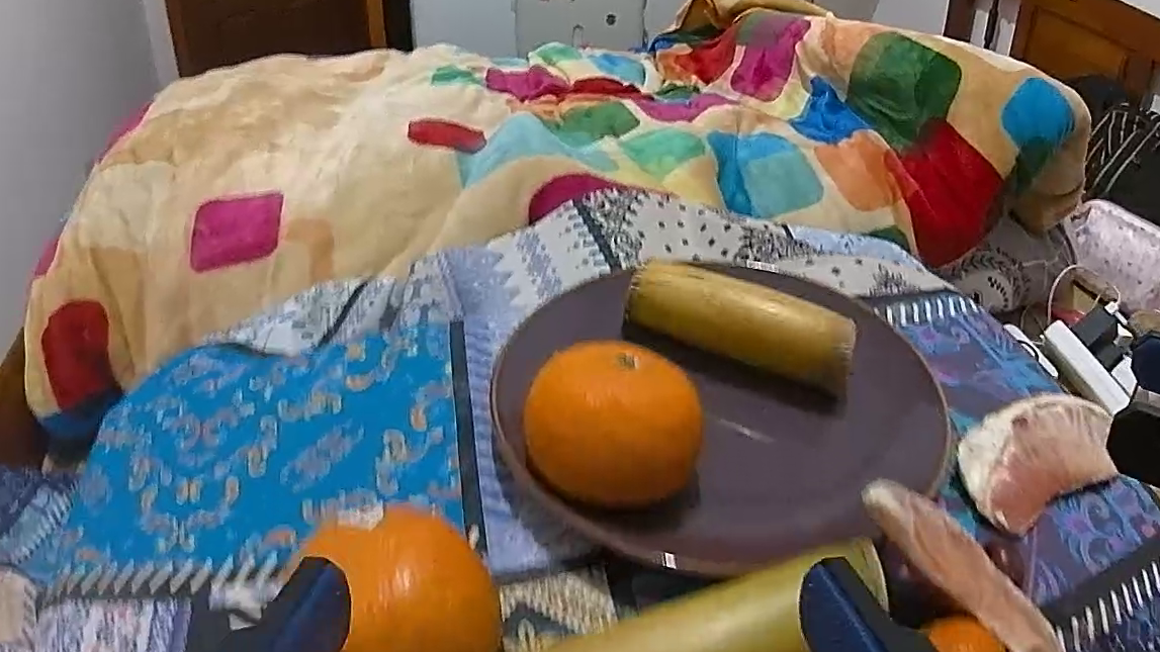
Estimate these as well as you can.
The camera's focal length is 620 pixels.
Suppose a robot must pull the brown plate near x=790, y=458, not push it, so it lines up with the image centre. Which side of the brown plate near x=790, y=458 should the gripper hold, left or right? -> left
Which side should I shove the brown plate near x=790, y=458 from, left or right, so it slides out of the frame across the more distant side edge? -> right
